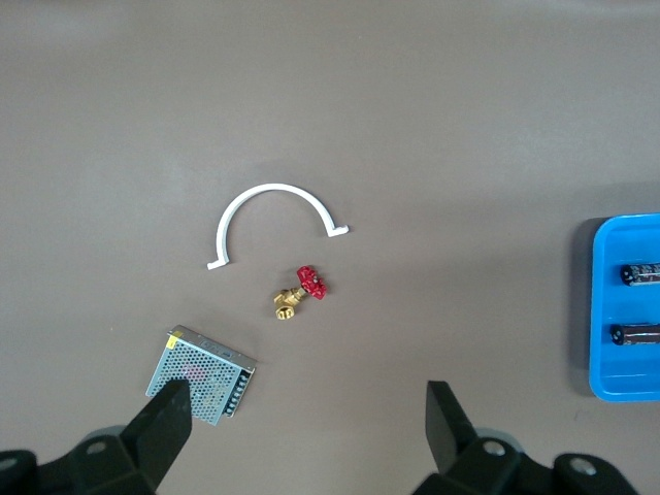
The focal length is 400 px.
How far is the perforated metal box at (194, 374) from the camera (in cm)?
56.8
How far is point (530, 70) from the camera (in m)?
0.533
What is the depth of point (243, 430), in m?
0.608
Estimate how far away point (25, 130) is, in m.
0.552
